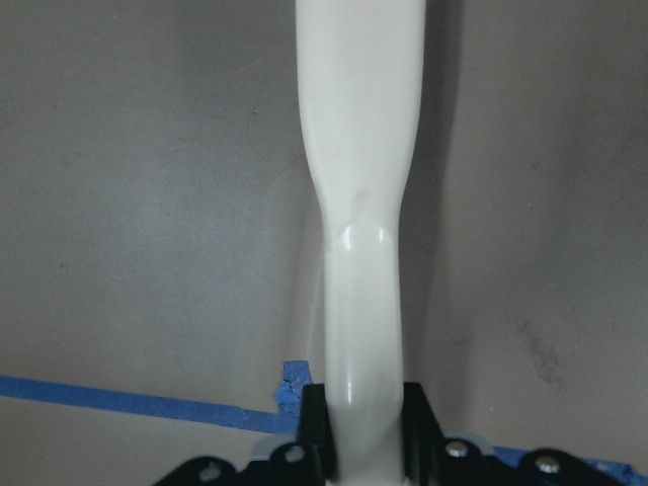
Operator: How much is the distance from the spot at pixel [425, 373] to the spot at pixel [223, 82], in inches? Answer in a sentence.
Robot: The spot at pixel [223, 82] lies at a distance from the spot at pixel [425, 373] of about 5.9 inches.
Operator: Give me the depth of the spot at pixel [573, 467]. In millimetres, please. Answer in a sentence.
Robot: In this image, the depth of the spot at pixel [573, 467] is roughly 102 millimetres.
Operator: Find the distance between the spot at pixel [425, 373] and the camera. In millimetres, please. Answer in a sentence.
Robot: Along the camera's viewing axis, the spot at pixel [425, 373] is 205 millimetres out.
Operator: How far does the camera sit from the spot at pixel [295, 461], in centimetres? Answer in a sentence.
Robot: In this image, the depth of the spot at pixel [295, 461] is roughly 11.0 centimetres.
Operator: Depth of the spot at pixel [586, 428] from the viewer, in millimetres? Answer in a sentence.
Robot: Relative to the camera, the spot at pixel [586, 428] sits at a depth of 207 millimetres.
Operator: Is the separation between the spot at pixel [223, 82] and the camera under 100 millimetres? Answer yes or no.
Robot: no
